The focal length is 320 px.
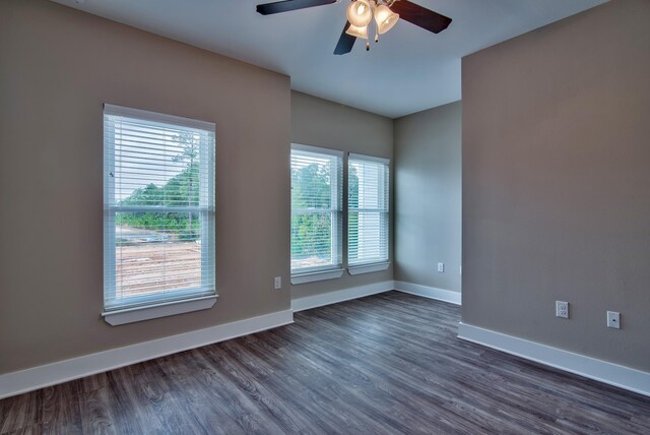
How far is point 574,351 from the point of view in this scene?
96.8 inches

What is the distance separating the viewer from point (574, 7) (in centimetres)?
235

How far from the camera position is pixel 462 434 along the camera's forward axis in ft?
5.76

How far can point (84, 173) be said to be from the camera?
2443mm

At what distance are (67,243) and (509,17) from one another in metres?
3.74

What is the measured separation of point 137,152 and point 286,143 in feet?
4.85

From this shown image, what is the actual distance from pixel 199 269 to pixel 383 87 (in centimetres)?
287

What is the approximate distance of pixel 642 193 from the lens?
2.19 m

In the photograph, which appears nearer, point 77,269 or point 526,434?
point 526,434

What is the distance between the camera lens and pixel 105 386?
89.4 inches

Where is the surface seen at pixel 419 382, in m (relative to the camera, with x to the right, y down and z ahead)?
(0.68, 1.18, 2.30)

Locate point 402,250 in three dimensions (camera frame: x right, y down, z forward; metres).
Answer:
(1.21, 0.51, 5.02)

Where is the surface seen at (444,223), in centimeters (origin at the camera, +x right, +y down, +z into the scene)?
(165, 8, 447)

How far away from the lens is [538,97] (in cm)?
265

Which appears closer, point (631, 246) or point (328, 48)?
point (631, 246)

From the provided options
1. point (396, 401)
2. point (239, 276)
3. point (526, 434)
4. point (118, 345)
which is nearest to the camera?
point (526, 434)

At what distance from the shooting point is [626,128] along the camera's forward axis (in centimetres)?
225

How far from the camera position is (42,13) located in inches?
90.1

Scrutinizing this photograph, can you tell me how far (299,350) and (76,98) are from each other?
2.67 m

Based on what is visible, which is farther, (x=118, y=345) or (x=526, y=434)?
(x=118, y=345)

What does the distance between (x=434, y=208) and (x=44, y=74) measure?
14.2 feet

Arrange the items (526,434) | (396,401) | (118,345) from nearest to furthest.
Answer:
(526,434)
(396,401)
(118,345)

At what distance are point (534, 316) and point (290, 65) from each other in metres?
3.22
